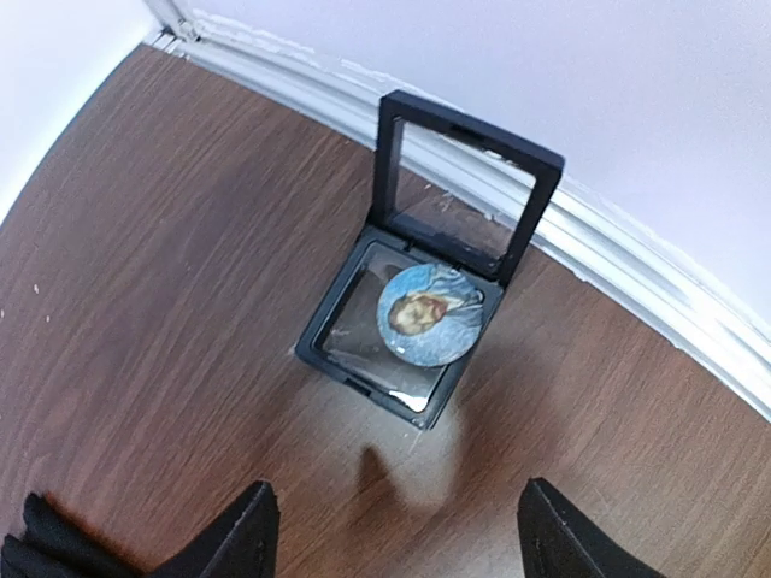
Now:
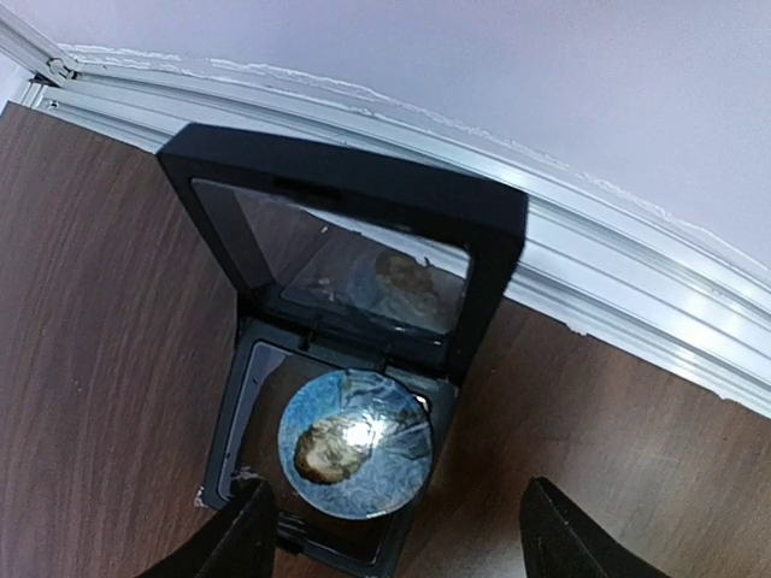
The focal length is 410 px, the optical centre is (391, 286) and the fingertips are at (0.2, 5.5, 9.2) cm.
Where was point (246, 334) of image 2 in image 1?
[366, 235]
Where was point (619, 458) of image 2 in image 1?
[601, 367]
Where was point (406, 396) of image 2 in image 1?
[471, 286]
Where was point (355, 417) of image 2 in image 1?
[437, 293]
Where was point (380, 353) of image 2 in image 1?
[456, 261]
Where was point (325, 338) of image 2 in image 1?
[422, 247]
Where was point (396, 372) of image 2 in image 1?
[466, 272]
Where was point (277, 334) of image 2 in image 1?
[389, 238]
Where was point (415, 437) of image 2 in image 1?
[472, 313]
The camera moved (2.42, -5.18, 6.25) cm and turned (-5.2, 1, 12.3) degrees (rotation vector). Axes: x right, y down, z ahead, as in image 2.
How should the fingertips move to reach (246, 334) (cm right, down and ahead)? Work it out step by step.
Same point in image 1: (366, 235)
Lens distortion: small
Without the rotation = (366, 235) rotated by (5.2, -1, -12.3) degrees = (344, 204)
Parallax in y = 204 - 334 = -130 px
Pixels from centre = 204 - 286 = -82 px
Depth = (focal length * move down - pixels from centre * move ahead) / parallax = (410 * (-5.18) - (-82) * 6.25) / (-130) = (-2123.8 - (-512.5)) / (-130) = -1611.3 / (-130) = 12.4 cm
Right of the camera: about -4.6 cm
Down from the camera: about 1.5 cm
From the fingertips = (right, down, depth) - fingertips = (-4.6, 1.5, 12.4) - (0.2, 5.5, 9.2) = (-4.8, -4.0, 3.2) cm
Between the fingers? no
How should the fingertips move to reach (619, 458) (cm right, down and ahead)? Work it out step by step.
Same point in image 1: (601, 367)
Lens distortion: too large to triangulate
Depth by eye: about 10.5 cm
Right of the camera: about 7.0 cm
Down from the camera: about 5.3 cm
From the fingertips = (right, down, depth) - fingertips = (7.0, 5.3, 10.5) - (0.2, 5.5, 9.2) = (6.8, -0.2, 1.3) cm
Between the fingers? no
